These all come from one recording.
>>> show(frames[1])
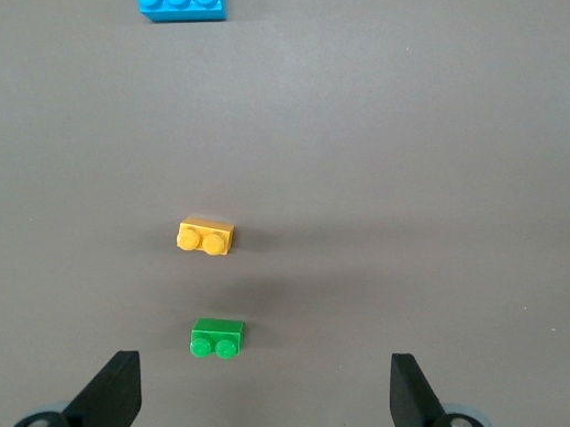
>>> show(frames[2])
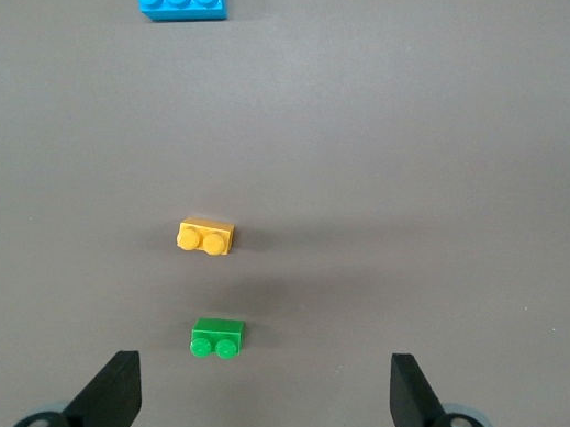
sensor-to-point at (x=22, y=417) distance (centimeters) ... 63
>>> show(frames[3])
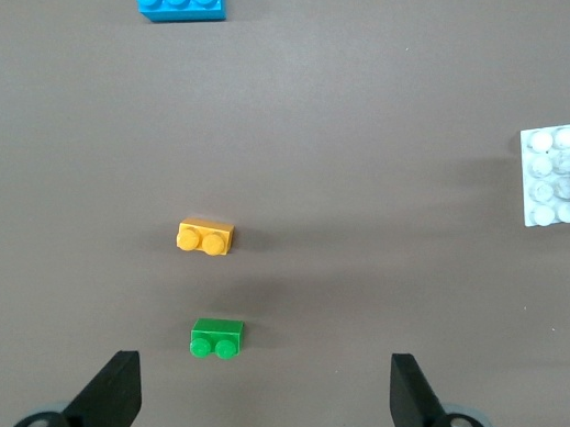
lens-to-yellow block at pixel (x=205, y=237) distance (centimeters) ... 52
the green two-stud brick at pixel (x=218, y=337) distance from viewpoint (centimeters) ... 55
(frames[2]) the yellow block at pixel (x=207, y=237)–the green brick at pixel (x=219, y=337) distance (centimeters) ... 14
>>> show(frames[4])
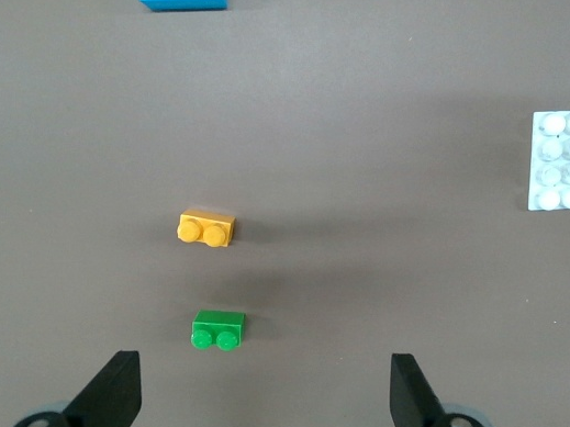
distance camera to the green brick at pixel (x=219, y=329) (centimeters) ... 55
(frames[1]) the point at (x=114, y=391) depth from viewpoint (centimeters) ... 13
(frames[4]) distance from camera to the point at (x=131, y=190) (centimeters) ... 56
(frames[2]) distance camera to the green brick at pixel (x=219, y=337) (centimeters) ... 55
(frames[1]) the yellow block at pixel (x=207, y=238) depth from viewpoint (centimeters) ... 52
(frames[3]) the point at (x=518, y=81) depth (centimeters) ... 53
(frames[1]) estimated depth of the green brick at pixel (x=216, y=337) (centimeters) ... 55
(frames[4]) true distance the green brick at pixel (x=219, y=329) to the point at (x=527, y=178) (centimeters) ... 45
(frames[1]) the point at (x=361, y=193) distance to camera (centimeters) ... 56
